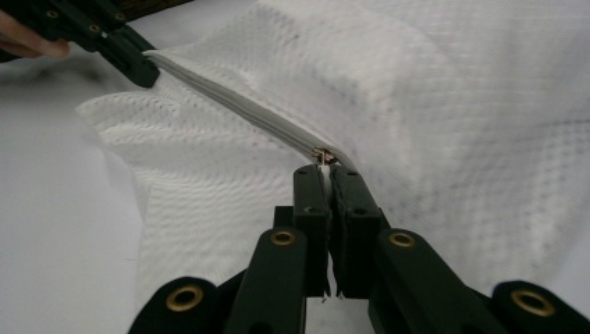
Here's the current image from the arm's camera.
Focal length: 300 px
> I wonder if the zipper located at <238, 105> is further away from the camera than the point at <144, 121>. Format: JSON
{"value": false}
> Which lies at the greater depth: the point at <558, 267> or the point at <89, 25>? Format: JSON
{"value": "point at <89, 25>"}
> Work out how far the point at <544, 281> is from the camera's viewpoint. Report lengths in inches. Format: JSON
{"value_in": 4.8}
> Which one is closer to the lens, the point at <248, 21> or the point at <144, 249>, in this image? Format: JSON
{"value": "point at <144, 249>"}
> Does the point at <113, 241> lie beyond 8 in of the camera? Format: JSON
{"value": false}
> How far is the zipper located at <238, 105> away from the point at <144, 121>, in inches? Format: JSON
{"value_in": 3.1}
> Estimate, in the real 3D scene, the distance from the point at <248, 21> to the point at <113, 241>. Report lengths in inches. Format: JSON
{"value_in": 5.9}
